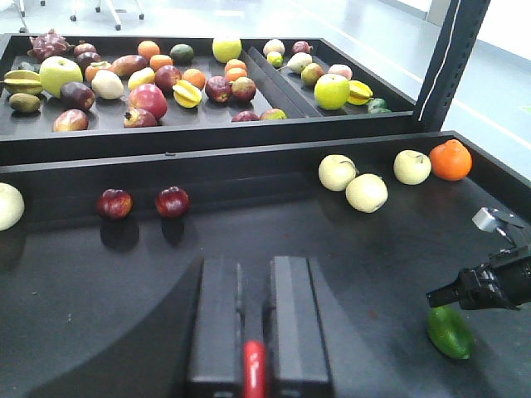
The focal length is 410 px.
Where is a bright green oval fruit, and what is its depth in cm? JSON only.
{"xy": [449, 332], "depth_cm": 58.8}
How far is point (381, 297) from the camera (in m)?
0.68
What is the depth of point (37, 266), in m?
0.67
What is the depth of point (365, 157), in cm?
100.8
